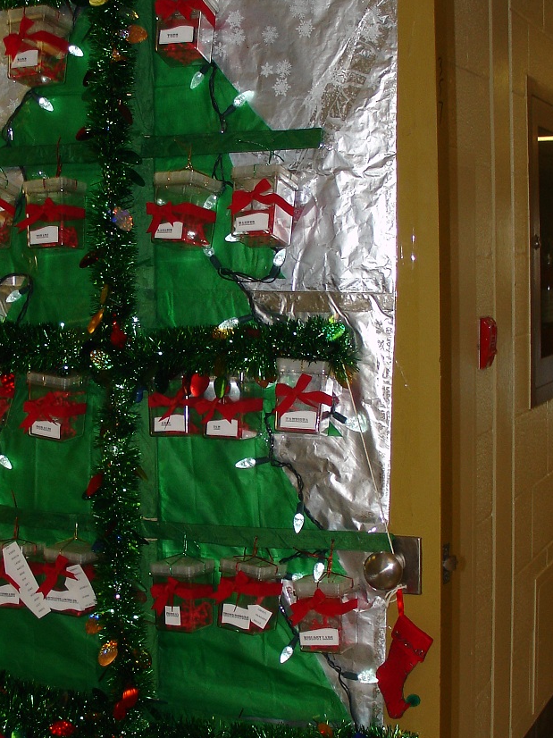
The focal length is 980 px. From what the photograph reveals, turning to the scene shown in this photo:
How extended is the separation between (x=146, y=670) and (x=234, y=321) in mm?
647

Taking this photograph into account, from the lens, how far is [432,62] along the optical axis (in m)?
1.61

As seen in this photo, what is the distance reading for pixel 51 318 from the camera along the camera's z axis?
5.99ft

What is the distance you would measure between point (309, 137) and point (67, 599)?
918mm

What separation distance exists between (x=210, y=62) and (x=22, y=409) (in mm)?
727

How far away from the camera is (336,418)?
1.65 metres

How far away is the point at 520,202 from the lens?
2903mm

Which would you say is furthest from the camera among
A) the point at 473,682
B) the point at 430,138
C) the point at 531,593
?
the point at 531,593

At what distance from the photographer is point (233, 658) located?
173cm

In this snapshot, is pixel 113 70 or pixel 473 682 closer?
pixel 113 70

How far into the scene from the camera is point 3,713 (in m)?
1.76

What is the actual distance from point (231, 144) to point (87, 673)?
3.34 feet

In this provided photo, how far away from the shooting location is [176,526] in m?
1.74

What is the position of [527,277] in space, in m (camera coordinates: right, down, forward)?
(0.75, -0.27, 2.96)

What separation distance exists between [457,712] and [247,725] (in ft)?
3.05

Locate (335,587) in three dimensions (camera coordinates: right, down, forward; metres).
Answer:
(0.10, 0.37, 1.64)

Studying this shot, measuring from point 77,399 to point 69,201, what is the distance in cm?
36

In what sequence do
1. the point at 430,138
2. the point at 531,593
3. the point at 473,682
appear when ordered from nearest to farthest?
the point at 430,138 < the point at 473,682 < the point at 531,593

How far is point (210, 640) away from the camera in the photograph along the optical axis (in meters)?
1.74

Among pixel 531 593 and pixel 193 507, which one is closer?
pixel 193 507

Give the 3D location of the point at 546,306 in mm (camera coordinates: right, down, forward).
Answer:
(853, -198, 3136)

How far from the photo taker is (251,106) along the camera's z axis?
169cm
